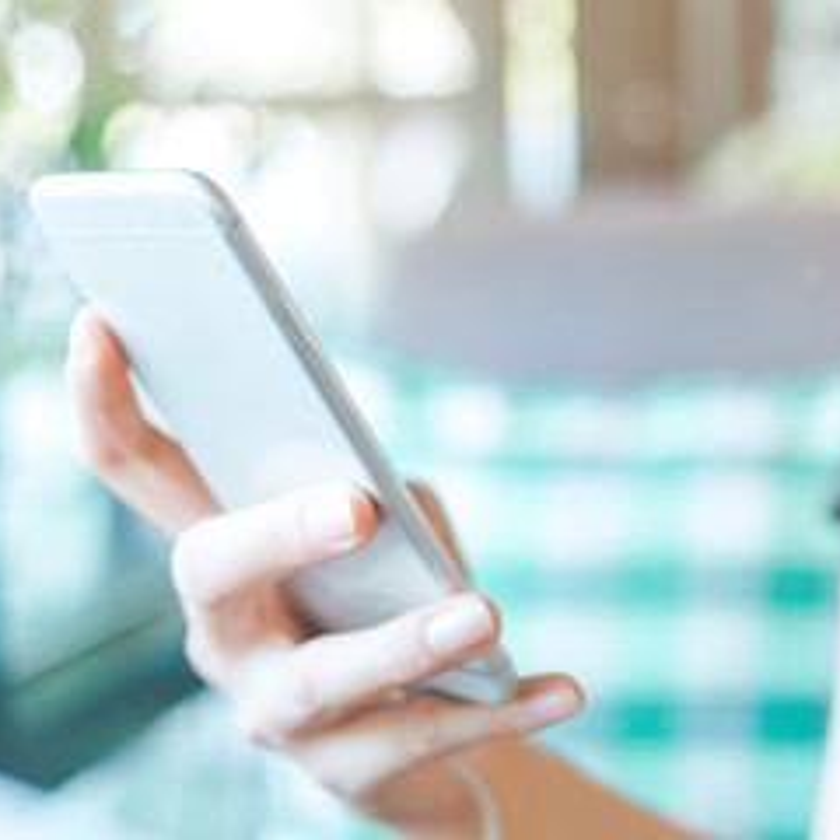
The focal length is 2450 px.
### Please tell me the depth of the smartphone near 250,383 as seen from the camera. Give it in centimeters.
~50.1 cm

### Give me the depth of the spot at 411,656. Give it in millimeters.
~510 mm

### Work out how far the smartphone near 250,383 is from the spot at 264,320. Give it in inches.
~0.9 in

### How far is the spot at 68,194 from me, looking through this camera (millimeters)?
~485 mm

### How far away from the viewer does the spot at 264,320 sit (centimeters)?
~48.2 cm

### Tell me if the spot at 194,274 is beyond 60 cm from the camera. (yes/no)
No

